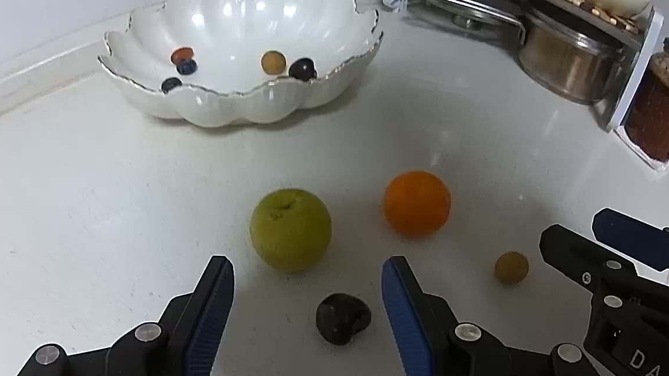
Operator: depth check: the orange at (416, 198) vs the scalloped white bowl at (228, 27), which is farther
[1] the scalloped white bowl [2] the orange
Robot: [1] the scalloped white bowl
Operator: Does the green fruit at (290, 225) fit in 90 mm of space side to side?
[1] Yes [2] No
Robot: [1] Yes
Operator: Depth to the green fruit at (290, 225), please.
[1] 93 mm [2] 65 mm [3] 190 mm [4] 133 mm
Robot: [3] 190 mm
